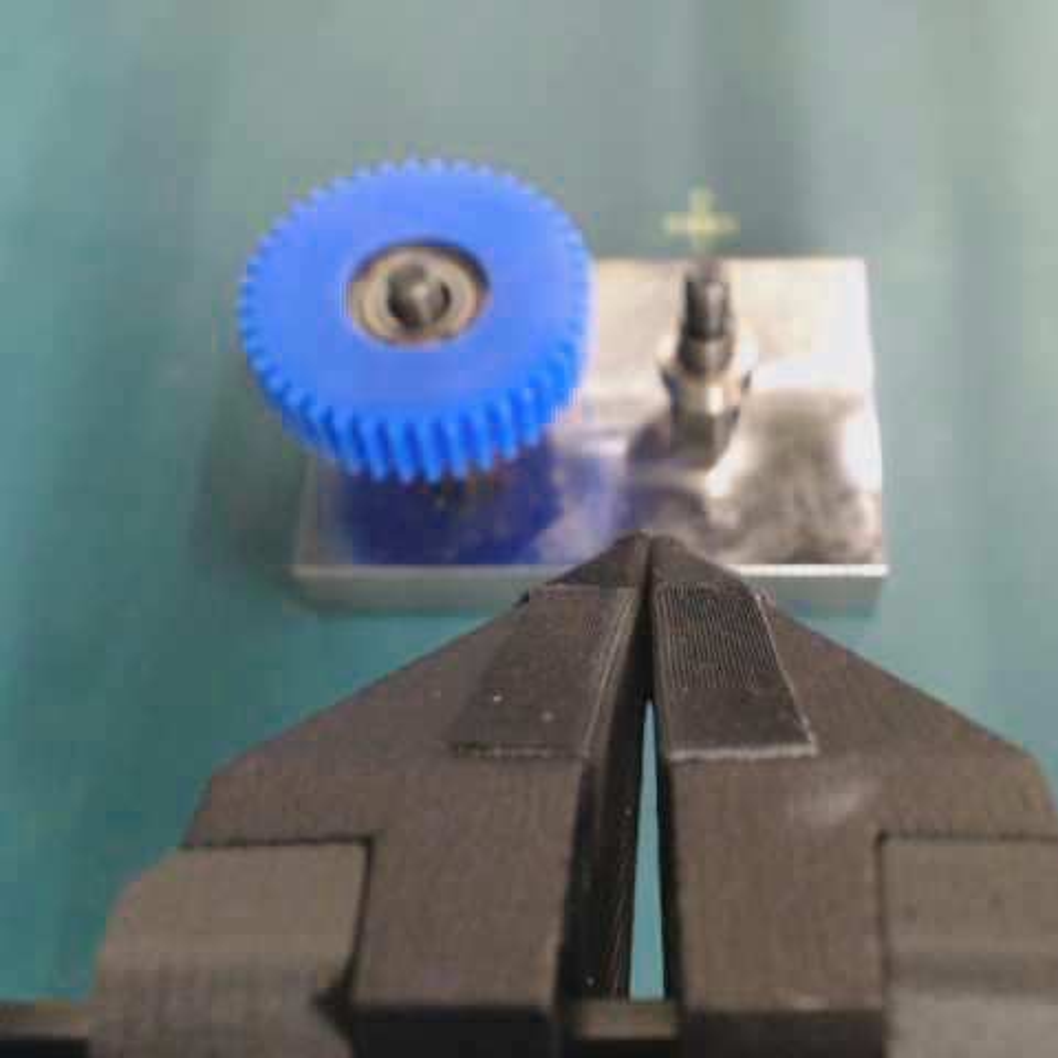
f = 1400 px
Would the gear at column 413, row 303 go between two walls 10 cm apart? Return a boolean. True
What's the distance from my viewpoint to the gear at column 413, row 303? 32.9 cm
